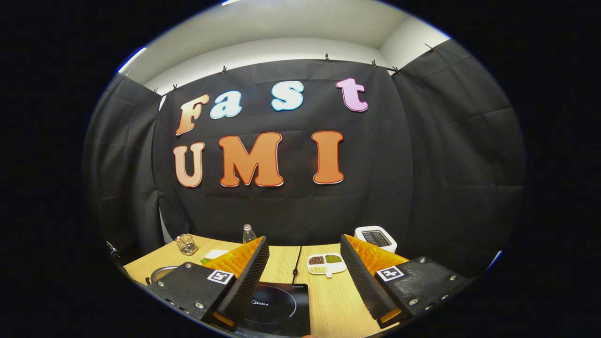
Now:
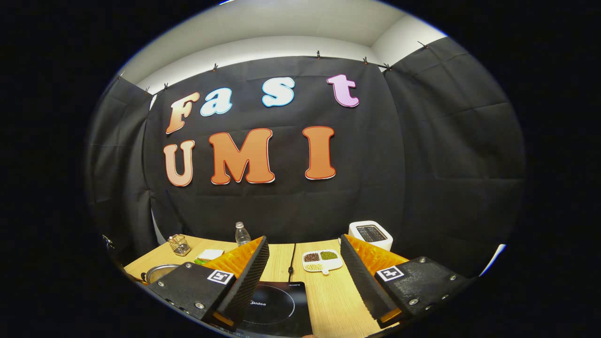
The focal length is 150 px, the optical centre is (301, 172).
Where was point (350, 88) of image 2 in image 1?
[359, 92]
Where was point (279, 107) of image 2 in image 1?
[288, 111]
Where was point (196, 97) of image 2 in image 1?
[205, 100]
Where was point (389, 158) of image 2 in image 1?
[396, 164]
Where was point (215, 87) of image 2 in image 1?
[224, 90]
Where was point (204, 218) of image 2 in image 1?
[212, 218]
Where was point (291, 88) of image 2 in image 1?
[300, 92]
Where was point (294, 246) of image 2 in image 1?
[299, 249]
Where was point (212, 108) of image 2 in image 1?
[222, 111]
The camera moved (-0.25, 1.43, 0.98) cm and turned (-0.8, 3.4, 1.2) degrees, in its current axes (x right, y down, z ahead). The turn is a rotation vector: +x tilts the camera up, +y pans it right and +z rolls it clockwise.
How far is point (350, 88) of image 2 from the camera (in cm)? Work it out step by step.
In image 1: (359, 92)
Lens distortion: too large to triangulate
Depth by eye ~ 78.5 cm
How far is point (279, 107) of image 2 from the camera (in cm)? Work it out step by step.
In image 1: (288, 111)
Lens distortion: too large to triangulate
Depth by eye ~ 74.9 cm
